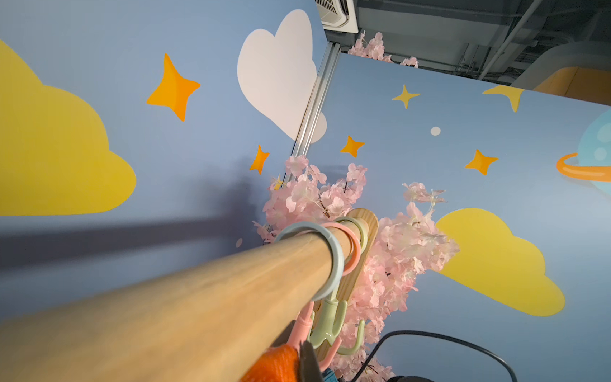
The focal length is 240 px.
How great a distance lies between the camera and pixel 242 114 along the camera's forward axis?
42.8 centimetres

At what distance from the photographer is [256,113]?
18.27 inches

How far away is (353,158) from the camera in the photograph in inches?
26.43

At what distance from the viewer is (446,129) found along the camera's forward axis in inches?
23.97

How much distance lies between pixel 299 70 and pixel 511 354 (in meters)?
0.799

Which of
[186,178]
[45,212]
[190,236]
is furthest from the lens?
[190,236]

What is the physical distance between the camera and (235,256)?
0.090m

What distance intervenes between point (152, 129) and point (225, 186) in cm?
17.8

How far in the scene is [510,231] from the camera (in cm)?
56.9

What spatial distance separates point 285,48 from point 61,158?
40.6cm

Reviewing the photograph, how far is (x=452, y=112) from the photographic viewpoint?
605 millimetres

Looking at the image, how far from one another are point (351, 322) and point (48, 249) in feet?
1.295

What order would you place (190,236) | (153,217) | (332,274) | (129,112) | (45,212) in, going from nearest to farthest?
(332,274) → (45,212) → (129,112) → (153,217) → (190,236)

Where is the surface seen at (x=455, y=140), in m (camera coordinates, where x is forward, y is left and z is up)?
(0.603, -0.359, 0.110)

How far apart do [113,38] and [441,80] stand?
0.648 m

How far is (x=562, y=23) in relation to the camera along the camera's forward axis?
221.0cm

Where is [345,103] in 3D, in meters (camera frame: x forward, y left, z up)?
(0.679, -0.108, 0.219)

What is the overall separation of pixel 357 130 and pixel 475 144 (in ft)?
0.900

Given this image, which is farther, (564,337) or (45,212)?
(564,337)

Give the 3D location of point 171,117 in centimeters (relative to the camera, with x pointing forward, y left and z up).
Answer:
(30.0, 16.7, 8.5)

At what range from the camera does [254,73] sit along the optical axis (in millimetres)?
424

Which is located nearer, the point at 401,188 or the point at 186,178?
the point at 186,178

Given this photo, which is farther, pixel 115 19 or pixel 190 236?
pixel 190 236
